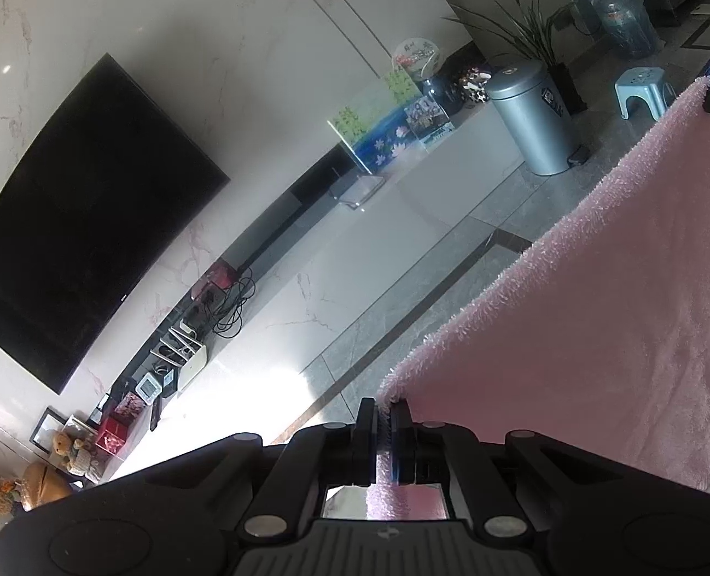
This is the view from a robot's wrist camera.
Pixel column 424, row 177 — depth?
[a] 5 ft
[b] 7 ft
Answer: a
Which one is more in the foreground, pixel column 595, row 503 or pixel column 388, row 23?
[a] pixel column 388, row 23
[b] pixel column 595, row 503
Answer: b
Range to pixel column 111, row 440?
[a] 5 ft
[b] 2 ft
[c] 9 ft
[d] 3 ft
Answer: a
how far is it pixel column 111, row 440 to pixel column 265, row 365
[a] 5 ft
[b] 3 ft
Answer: b
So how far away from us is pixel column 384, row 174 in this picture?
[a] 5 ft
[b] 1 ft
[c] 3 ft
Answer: a
